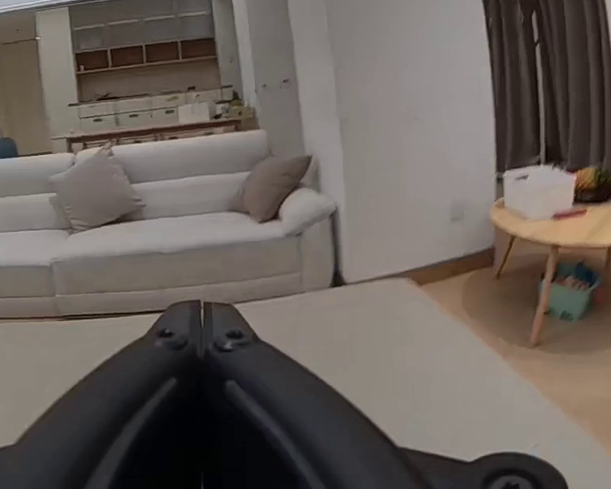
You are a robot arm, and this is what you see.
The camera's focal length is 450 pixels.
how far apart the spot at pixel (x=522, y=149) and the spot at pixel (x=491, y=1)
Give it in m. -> About 1.28 metres.
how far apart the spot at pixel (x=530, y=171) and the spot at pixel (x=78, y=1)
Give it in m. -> About 5.16 metres.
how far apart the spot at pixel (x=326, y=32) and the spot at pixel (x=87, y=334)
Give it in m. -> About 1.45 metres.
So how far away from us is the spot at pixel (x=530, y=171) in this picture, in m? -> 1.93 metres from the camera.
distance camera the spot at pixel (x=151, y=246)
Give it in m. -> 1.97 metres or so.
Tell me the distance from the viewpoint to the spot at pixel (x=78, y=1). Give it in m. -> About 4.38 metres.
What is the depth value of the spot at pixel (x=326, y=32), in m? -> That's 1.74 metres.
